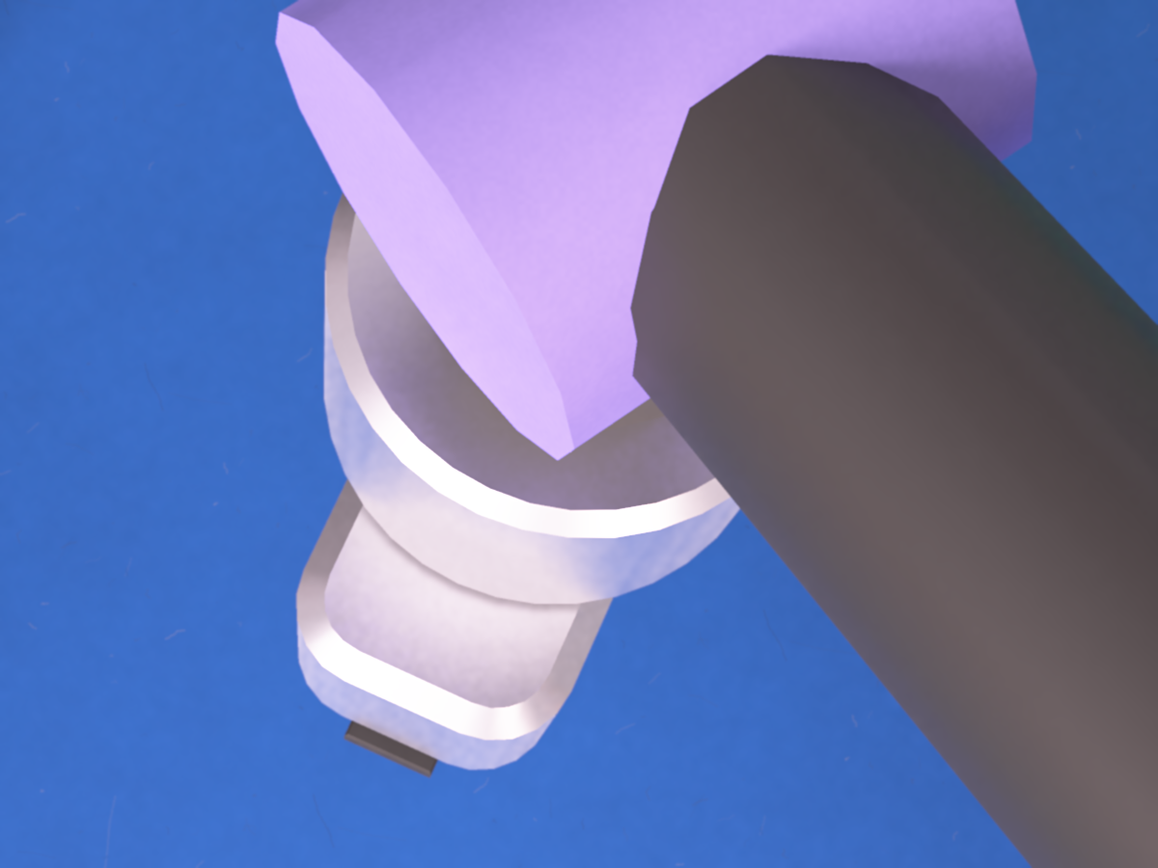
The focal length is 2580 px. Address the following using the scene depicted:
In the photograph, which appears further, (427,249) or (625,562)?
(625,562)

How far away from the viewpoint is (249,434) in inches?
54.31

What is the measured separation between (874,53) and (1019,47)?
18 millimetres

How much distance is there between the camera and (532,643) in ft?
1.315

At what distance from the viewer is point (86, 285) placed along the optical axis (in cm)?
140.3

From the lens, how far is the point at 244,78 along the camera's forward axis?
1441 mm

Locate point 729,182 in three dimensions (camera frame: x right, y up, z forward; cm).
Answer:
(1.5, 2.5, 25.5)

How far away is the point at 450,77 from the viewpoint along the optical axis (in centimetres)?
25.6

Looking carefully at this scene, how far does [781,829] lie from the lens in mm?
1321

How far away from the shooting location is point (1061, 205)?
142.4 cm

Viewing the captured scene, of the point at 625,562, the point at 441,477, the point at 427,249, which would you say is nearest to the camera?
the point at 427,249

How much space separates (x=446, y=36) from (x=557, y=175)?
0.018 m

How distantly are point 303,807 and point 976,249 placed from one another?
1108 millimetres

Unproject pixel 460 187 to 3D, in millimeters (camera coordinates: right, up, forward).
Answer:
(-12, 24, 253)

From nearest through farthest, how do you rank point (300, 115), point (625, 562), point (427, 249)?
point (427, 249)
point (625, 562)
point (300, 115)

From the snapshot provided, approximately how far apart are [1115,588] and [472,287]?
78 millimetres

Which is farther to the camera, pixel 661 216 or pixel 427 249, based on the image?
pixel 427 249

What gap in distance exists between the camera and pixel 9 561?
4.453 feet

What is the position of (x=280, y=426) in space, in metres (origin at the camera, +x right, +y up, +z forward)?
(-0.160, 0.004, 1.381)

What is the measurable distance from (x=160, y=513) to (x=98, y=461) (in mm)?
45

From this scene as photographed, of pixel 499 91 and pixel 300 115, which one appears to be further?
pixel 300 115

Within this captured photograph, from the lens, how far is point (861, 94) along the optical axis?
0.259 metres

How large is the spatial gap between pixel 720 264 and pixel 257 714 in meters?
1.109
